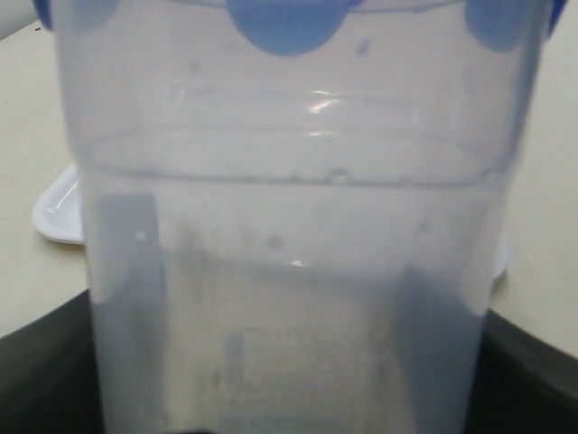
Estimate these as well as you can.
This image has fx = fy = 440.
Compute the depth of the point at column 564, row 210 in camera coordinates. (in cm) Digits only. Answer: 26.2
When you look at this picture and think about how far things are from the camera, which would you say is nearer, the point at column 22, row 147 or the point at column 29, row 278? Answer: point at column 29, row 278
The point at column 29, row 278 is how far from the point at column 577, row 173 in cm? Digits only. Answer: 32.9
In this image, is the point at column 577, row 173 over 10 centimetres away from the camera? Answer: Yes.
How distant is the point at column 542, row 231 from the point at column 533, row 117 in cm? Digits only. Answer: 12.9
